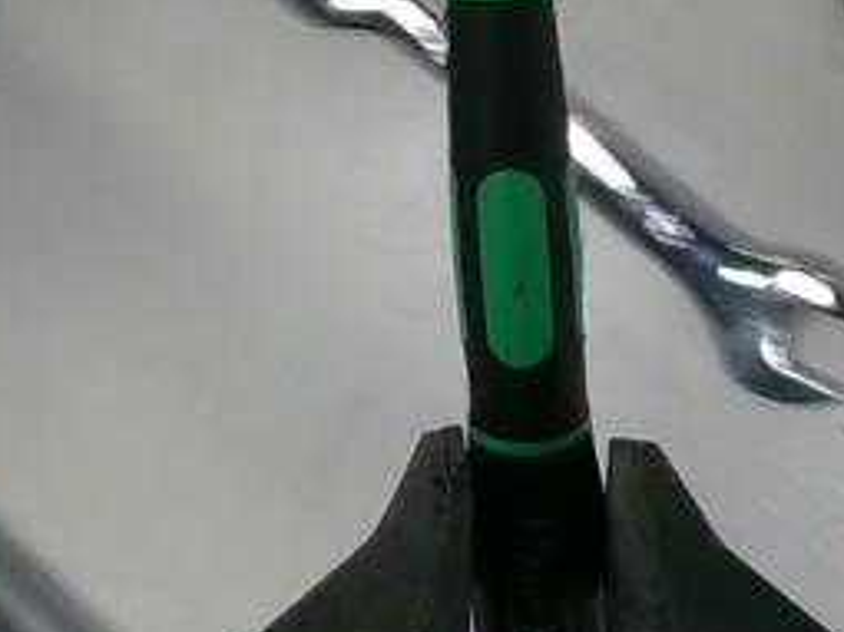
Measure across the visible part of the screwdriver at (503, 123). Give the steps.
Actual span ≈ 1.1 cm
Edges: (451, 126), (567, 121)
Span in pixels = √((567 − 451)² + (126 − 121)²) = 116 px
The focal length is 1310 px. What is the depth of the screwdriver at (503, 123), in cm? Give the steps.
Distance from the camera = focal length × actual span / span in pixels = 1310 × 1.1 / 116 = 12.4 cm
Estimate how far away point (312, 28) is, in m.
0.294
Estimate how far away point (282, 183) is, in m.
0.301
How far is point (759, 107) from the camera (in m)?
0.254
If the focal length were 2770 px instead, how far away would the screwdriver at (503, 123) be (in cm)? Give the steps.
Distance from the camera = focal length × actual span / span in pixels = 2770 × 1.1 / 116 = 26.3 cm
